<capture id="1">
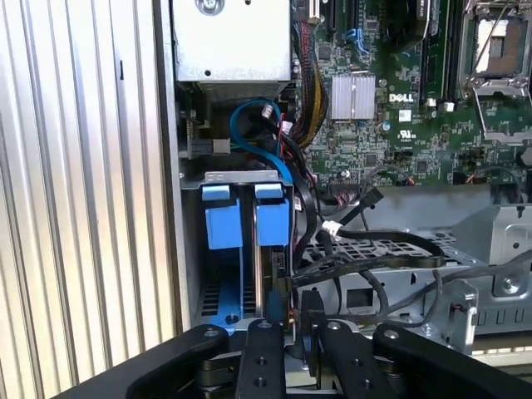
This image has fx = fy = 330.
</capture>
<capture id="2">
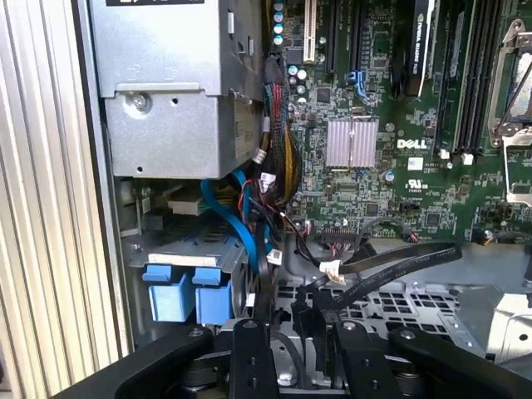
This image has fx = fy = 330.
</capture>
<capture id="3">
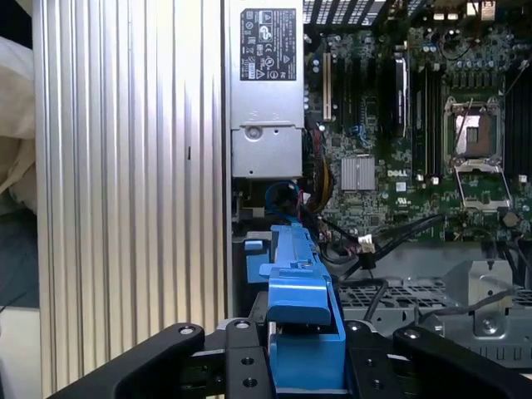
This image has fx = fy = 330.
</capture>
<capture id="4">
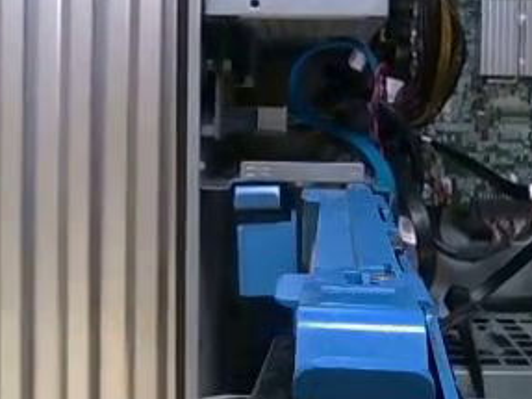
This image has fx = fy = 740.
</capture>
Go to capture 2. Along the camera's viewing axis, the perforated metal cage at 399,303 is thirteen inches out.
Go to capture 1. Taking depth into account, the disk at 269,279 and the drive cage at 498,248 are nine inches apart.
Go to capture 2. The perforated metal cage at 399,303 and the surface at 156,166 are ten inches apart.
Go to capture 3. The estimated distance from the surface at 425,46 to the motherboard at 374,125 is five inches.
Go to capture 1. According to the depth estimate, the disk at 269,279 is nine inches from the camera.
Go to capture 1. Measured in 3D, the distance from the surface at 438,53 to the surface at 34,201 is seventeen inches.
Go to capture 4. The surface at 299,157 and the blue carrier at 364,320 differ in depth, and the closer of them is the blue carrier at 364,320.
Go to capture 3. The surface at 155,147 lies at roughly eighteen inches from the camera.
